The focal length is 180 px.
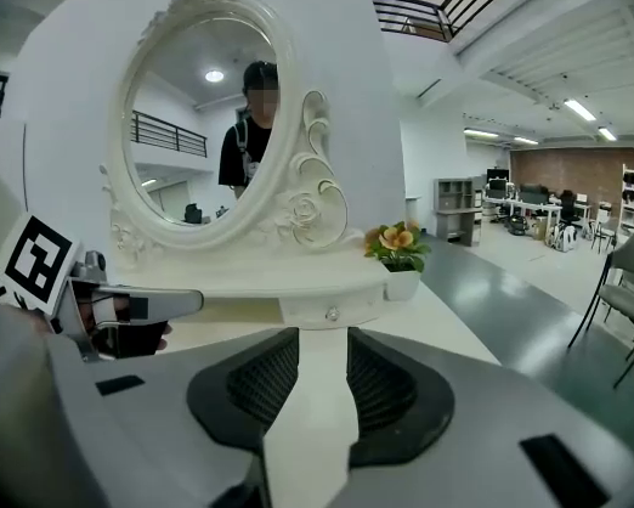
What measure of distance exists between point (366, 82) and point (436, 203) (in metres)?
3.433

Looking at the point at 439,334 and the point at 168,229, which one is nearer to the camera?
the point at 439,334

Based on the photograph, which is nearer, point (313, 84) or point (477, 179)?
point (313, 84)

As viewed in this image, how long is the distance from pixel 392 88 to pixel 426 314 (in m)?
0.476

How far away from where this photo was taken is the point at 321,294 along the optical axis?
0.844 feet

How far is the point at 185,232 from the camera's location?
1.155ft

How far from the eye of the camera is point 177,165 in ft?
10.457

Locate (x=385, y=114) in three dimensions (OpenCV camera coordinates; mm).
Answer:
(148, -299, 317)

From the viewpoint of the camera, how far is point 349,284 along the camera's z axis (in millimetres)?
255

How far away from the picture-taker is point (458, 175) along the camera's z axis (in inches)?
110.41

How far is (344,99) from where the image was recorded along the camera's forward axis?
0.982 feet

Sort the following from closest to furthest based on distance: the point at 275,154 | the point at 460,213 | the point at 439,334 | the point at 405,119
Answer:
the point at 439,334
the point at 275,154
the point at 405,119
the point at 460,213

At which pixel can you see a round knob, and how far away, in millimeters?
[329, 315], 281 millimeters

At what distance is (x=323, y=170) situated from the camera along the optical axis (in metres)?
0.321

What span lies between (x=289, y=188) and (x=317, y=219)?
0.080 meters

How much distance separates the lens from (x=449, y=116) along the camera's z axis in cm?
245.0

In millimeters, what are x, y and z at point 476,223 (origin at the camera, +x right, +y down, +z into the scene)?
(3028, -529, 2774)

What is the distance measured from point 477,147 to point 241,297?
5.340 metres
